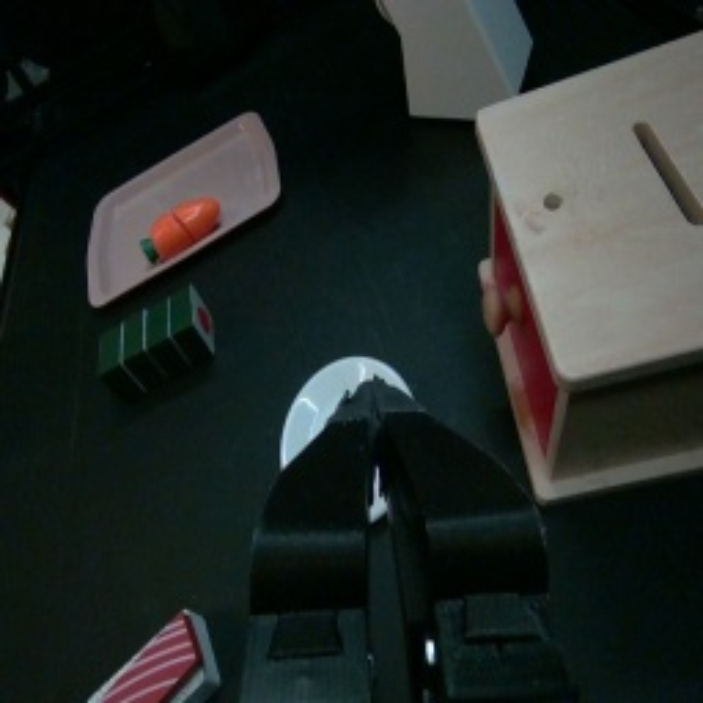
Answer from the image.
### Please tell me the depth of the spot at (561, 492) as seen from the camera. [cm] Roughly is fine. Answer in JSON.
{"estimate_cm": 23}

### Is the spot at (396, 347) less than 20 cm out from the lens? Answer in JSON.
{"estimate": false}

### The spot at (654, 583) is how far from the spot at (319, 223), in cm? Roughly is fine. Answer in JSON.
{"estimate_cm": 31}

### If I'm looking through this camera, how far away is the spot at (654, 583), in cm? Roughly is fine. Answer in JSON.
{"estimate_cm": 21}

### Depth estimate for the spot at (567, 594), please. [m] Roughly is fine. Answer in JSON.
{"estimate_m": 0.22}

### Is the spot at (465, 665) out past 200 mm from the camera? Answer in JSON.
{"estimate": false}

